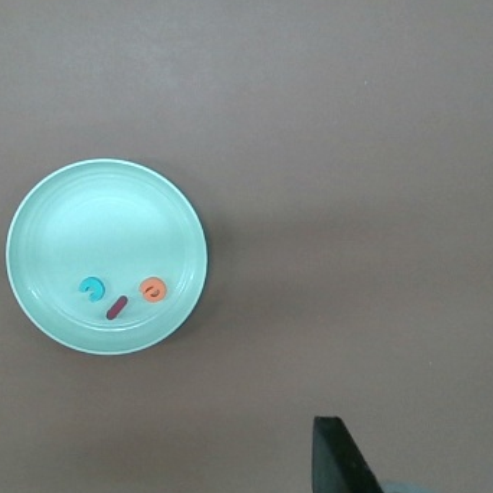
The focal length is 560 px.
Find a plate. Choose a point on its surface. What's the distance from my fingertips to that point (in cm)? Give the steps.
Where the fingertips would meet: pixel (149, 429), depth ≈ 16.4 cm
Plate: pixel (101, 227), depth ≈ 56.6 cm
Forward = object depth - fingertip depth = 56.6 - 16.4 = 40.2 cm
Right of the fingertips ≈ -7.4 cm
Down from the fingertips ≈ -5.3 cm
Distance = sqrt(forward^2 + right^2 + down^2) = sqrt(40.2^2 + (-7.4)^2 + (-5.3)^2) = 41.2 cm
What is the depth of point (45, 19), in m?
0.538
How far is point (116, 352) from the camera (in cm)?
56.4
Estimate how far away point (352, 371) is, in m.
0.599
